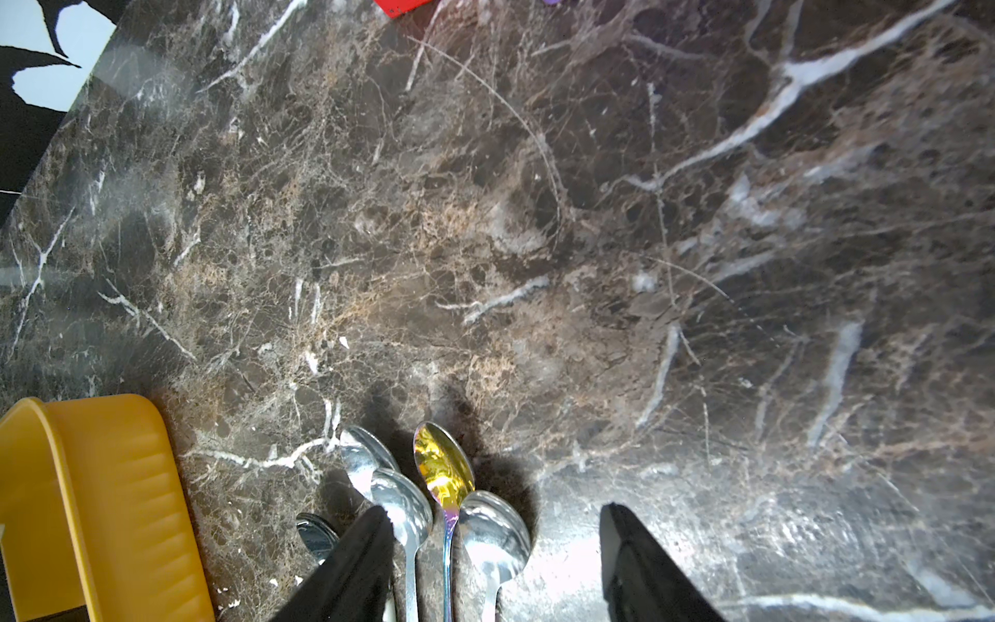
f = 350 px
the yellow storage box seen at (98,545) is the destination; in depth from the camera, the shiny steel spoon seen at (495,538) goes farther
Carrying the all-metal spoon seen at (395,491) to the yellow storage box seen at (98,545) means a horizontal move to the left in the frame.
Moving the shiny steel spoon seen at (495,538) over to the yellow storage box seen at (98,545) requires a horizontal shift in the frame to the left.
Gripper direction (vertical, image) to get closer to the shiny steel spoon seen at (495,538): down.
